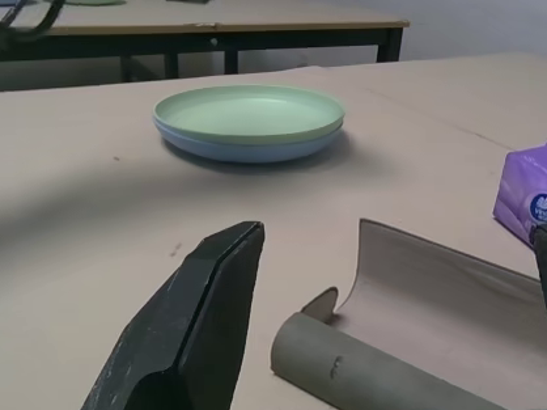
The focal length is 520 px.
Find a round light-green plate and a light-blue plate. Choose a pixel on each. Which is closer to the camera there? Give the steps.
Round light-green plate: pixel (229, 114), depth ≈ 56.1 cm
Light-blue plate: pixel (236, 153), depth ≈ 44.8 cm
Compare the depths: 44.8 < 56.1
Answer: light-blue plate
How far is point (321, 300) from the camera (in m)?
0.268
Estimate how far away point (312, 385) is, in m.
0.239
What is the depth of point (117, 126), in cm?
52.2
